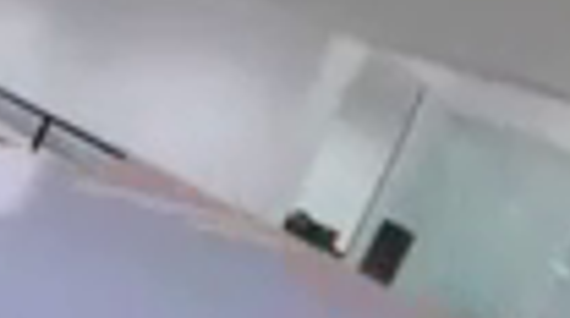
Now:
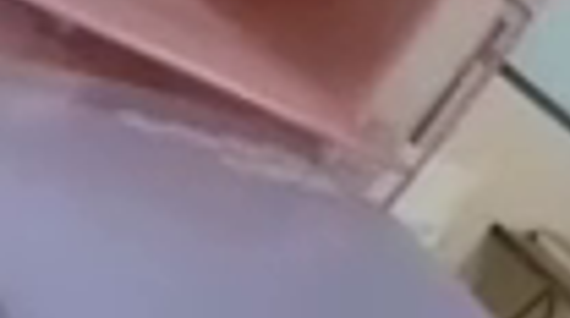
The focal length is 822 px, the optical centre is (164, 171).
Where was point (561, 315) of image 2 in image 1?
out of view
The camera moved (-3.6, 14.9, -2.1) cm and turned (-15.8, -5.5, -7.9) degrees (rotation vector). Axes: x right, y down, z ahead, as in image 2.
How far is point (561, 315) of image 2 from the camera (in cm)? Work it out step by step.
Match in image 1: out of view, so can't triangulate
Depth ~ 170.1 cm
